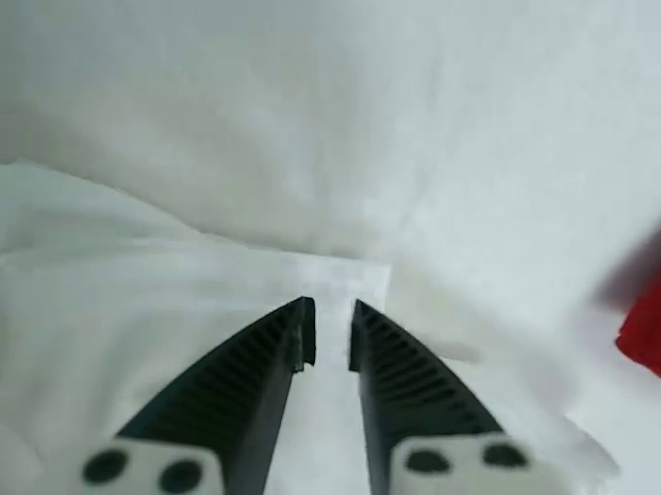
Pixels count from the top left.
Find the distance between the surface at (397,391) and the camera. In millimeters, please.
That's 97 mm.
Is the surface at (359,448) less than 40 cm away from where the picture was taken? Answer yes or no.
yes
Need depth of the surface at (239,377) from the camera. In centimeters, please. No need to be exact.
I'd estimate 10 cm.
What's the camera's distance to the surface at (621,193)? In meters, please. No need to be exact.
Roughly 0.13 m from the viewpoint.
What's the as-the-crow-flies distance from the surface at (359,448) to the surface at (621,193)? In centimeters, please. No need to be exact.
I get 13 cm.
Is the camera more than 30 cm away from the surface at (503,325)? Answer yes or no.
no
